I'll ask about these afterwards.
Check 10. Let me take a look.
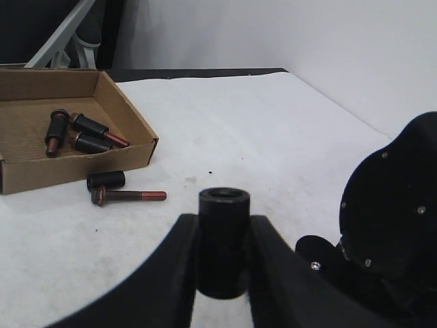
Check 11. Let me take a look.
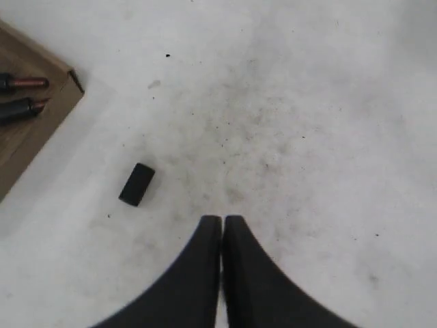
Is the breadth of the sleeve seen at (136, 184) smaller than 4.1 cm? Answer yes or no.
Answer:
yes
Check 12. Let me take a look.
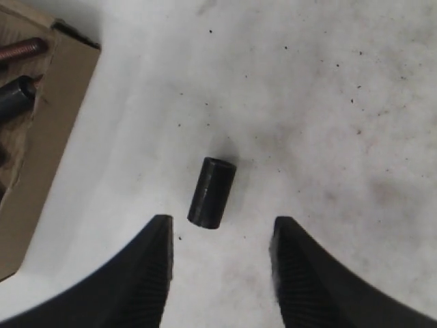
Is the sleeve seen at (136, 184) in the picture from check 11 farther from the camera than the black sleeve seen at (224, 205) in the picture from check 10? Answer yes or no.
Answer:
yes
